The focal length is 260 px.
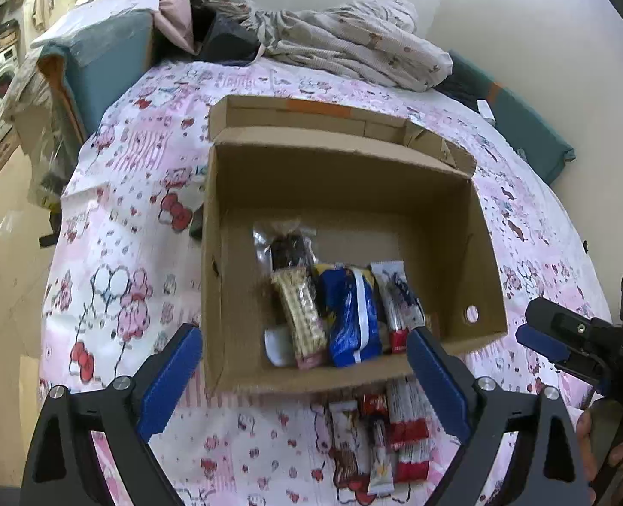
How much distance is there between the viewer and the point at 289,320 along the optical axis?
238mm

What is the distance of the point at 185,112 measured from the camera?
40.5cm

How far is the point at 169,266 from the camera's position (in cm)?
26.3

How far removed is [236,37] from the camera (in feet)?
1.978

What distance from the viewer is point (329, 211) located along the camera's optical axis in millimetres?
308

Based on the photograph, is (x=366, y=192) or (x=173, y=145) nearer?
(x=366, y=192)

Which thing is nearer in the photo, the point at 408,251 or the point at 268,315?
the point at 268,315

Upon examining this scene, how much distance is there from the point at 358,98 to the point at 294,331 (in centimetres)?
64.9

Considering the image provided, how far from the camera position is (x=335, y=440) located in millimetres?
203

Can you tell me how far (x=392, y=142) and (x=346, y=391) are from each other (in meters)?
0.373

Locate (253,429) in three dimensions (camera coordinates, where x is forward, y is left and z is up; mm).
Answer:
(197, 51, -160)

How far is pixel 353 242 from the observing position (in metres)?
0.306

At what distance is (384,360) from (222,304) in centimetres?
16.4

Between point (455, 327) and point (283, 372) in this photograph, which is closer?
point (283, 372)

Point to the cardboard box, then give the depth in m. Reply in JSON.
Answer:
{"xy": [489, 254], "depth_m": 0.242}

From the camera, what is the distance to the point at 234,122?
0.329 m

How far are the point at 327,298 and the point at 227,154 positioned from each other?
16.1 cm

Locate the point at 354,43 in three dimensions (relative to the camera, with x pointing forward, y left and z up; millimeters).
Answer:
(714, -160, 743)

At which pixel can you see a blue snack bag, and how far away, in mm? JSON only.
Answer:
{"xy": [351, 314], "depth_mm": 239}
